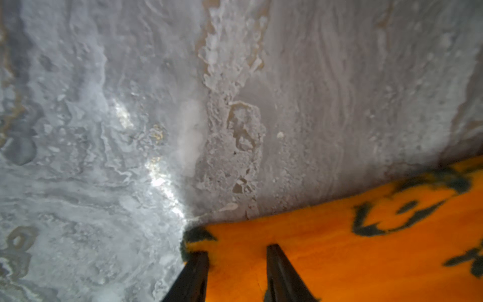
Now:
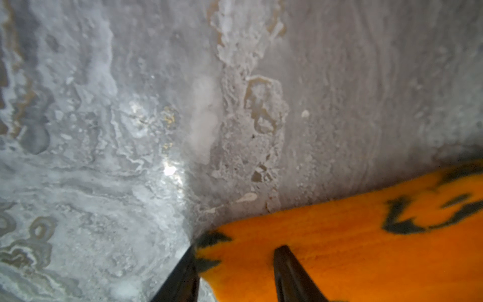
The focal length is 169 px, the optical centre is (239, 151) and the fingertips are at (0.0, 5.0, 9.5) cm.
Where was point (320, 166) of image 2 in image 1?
[293, 179]
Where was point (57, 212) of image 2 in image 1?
[39, 221]
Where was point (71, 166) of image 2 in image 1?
[57, 177]
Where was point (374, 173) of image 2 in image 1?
[338, 185]
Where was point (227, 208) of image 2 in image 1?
[210, 216]
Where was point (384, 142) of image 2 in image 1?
[346, 160]
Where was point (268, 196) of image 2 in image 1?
[248, 206]
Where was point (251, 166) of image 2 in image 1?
[233, 179]
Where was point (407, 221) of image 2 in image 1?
[371, 225]
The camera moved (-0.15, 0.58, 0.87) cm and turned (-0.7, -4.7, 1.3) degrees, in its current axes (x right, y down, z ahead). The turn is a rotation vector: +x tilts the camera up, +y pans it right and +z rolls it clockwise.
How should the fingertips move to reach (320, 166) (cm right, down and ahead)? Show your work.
Same point in image 1: (293, 179)
Lens distortion: small
With the camera's turn undone = (293, 179) rotated by (0.7, 4.7, -1.3) degrees = (309, 176)
Parallax in x = 309 - 320 = -11 px
Pixels from centre = 309 - 239 = 70 px
Depth = (focal length · move right - pixels from centre · move ahead) / parallax = (169 · (-0.15) - 70 · 0.87) / (-11) = (-25.35 - 60.9) / (-11) = -86.25 / (-11) = 7.8 cm
Right of the camera = (x - centre x) · depth / focal length = (320 - 239) · 7.8 / 169 = 3.7 cm
Down from the camera = (y - centre y) · depth / focal length = (166 - 151) · 7.8 / 169 = 0.7 cm
From the fingertips = (right, down, depth) - fingertips = (3.7, 0.7, 7.8) - (0.0, 5.0, 9.5) = (3.7, -4.3, -1.7) cm
If I closed now, would that point be between the fingertips? no
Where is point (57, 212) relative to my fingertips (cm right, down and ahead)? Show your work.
Same point in image 1: (39, 221)
Lens distortion: small
With the camera's turn undone = (39, 221) rotated by (0.7, 4.7, -1.3) degrees = (72, 217)
Parallax in x = 72 - 57 = 15 px
Pixels from centre = 72 - 239 = -167 px
Depth = (focal length · move right - pixels from centre · move ahead) / parallax = (169 · (-0.15) - (-167) · 0.87) / 15 = (-25.35 - (-145.29)) / 15 = 119.94 / 15 = 8.0 cm
Right of the camera ≈ -8.6 cm
Down from the camera ≈ 2.7 cm
From the fingertips = (right, down, depth) - fingertips = (-8.6, 2.7, 8.0) - (0.0, 5.0, 9.5) = (-8.6, -2.3, -1.5) cm
If I closed now, would that point be between the fingertips? no
